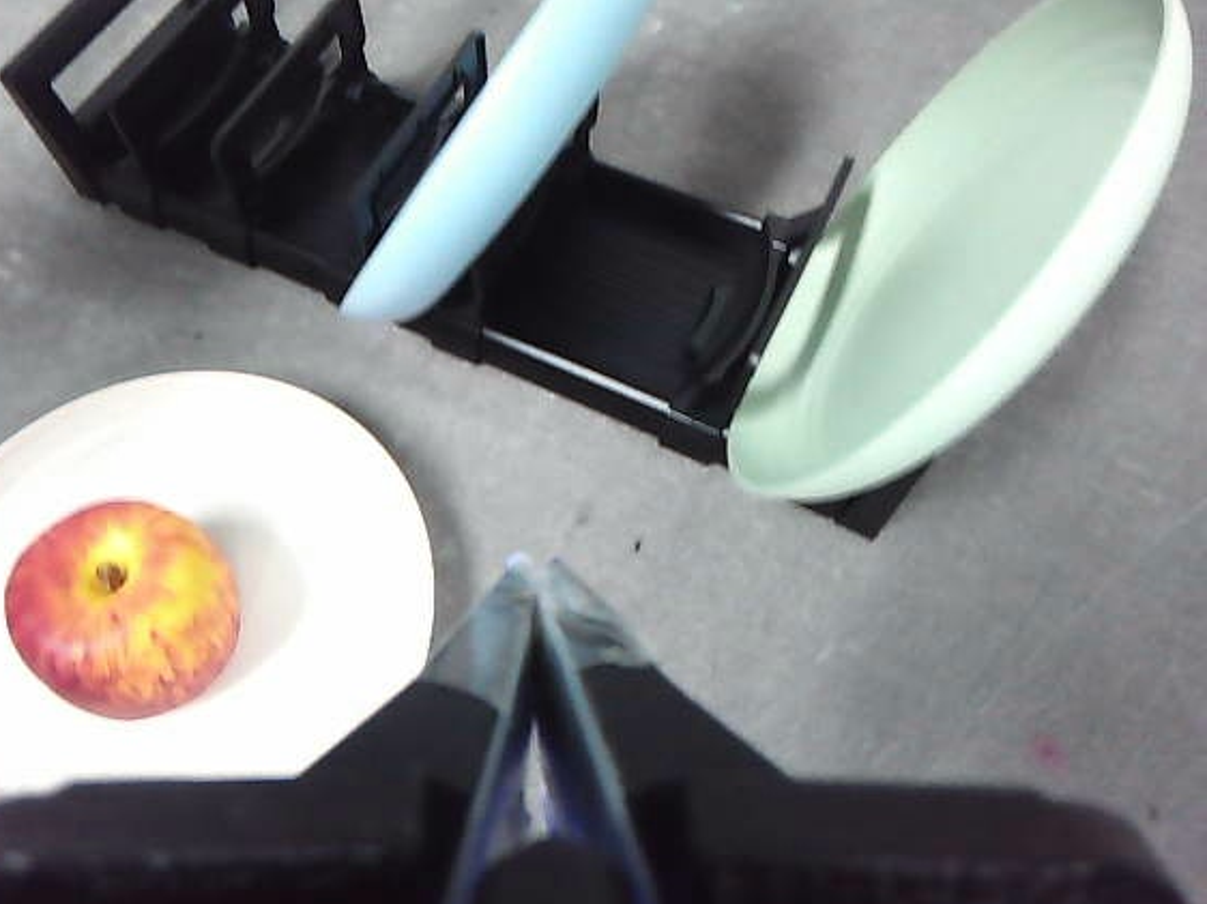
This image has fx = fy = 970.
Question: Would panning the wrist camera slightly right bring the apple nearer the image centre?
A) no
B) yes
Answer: A) no

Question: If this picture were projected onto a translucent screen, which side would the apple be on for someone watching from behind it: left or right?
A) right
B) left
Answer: A) right

